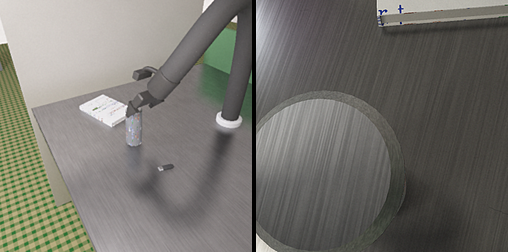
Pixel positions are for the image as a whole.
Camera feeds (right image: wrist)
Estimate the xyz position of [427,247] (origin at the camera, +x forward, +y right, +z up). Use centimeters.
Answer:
(21.6, 3.0, -7.9)

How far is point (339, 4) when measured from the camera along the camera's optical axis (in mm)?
258

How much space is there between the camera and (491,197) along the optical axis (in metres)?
0.219

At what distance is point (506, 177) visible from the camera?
0.221 meters

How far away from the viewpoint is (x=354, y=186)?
94mm

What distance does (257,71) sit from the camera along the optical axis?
9.90 inches

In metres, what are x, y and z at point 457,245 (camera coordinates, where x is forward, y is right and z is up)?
(0.215, 0.049, -0.078)

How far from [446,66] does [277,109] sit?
0.537 feet

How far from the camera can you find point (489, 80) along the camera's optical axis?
0.236 metres

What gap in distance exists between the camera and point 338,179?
0.095 metres

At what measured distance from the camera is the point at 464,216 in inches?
8.58

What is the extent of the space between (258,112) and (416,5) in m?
0.141

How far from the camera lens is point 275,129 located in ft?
0.327

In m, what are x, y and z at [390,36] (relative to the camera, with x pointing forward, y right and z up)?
(0.249, 0.006, 0.068)
